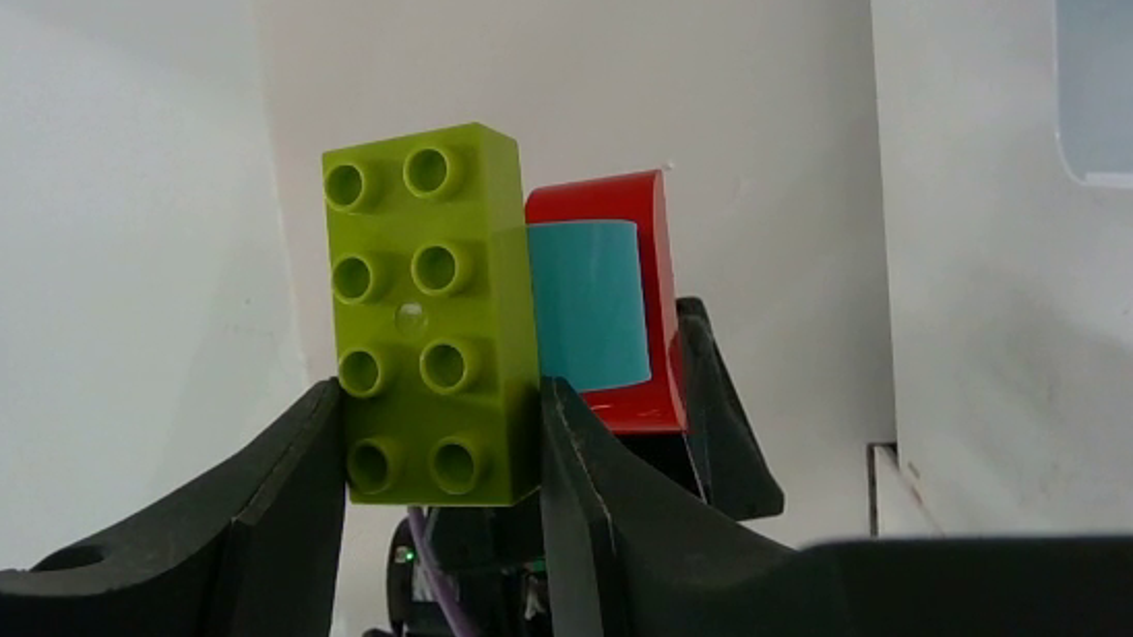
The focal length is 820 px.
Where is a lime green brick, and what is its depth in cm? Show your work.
Position in the image: (426, 228)
Edges: (416, 135), (451, 504)
Apparent span = √((451 - 416)² + (504 - 135)²) = 371 px
Actual span ≈ 6.0 cm
Depth = focal length · actual span / apparent span = 820 · 6.0 / 371 = 13.3 cm
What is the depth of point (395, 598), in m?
0.361
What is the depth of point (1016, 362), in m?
0.420
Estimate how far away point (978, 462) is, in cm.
48.9
